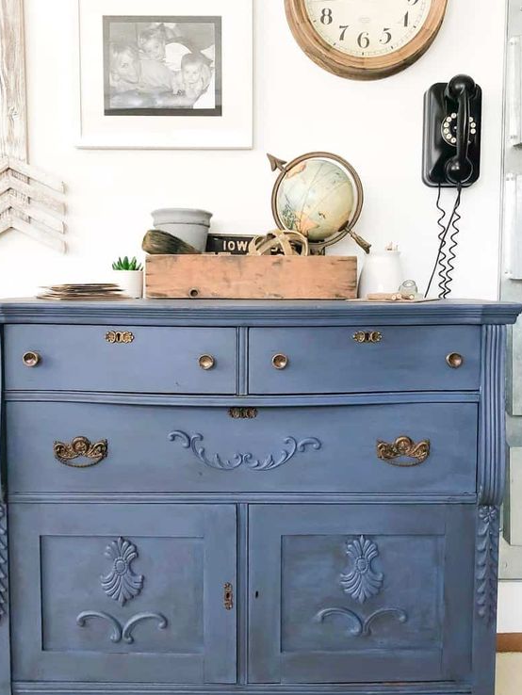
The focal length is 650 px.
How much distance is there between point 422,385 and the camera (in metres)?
1.53

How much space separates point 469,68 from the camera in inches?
79.6

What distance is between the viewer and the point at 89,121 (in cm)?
201

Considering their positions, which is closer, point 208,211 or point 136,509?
point 136,509

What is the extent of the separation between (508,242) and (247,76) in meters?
0.96

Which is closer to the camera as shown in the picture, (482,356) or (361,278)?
(482,356)

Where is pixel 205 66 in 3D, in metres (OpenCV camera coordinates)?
(-0.17, -0.85, 2.00)

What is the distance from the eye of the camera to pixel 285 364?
1.50 meters

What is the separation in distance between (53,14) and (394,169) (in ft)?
3.75

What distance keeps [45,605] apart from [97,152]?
132 cm

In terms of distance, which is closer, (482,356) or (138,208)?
(482,356)

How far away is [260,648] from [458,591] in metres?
0.50

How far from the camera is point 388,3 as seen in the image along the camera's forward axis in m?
1.97

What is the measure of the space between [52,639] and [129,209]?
1.24 meters

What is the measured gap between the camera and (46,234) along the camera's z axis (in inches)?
80.0

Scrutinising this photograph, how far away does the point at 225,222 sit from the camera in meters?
2.05

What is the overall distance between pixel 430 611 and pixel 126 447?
829 millimetres

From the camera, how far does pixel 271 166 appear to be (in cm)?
199

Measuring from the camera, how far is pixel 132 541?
5.10 ft

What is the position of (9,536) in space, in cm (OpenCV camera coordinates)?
(-60, 45, 155)

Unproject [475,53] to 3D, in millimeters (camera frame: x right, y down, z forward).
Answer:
(659, -905, 2016)
